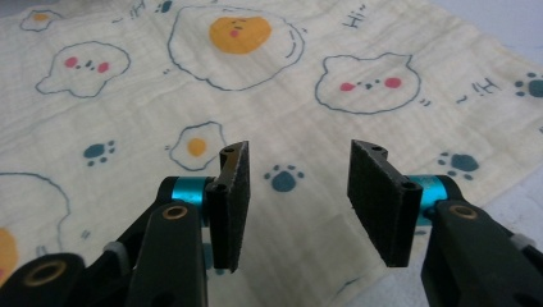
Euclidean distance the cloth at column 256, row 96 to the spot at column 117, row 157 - 8.1 cm
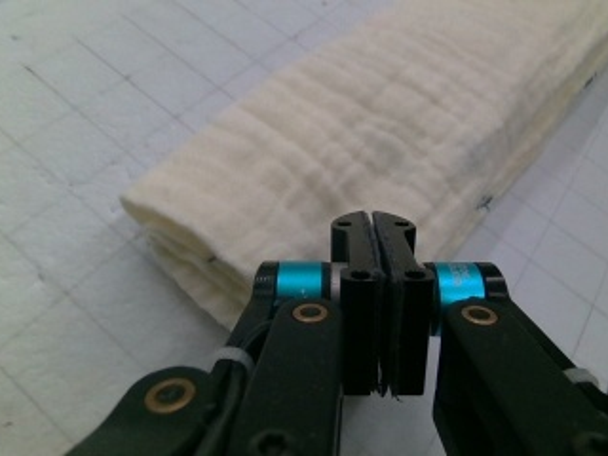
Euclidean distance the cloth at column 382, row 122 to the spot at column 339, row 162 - 2.3 cm
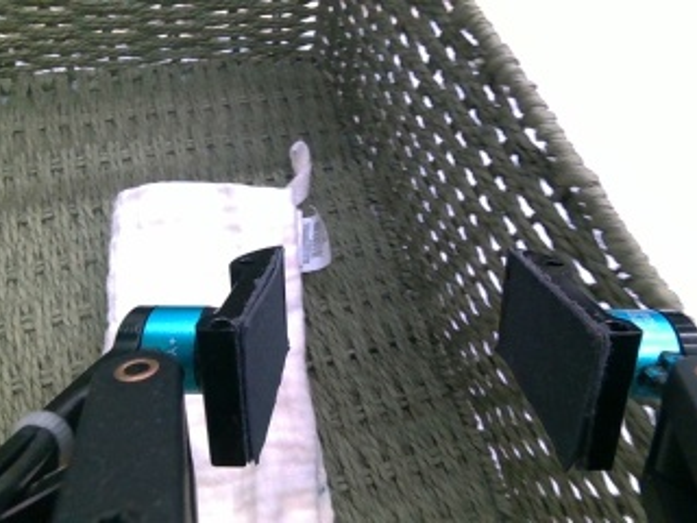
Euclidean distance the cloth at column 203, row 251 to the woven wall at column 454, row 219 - 10.4 cm
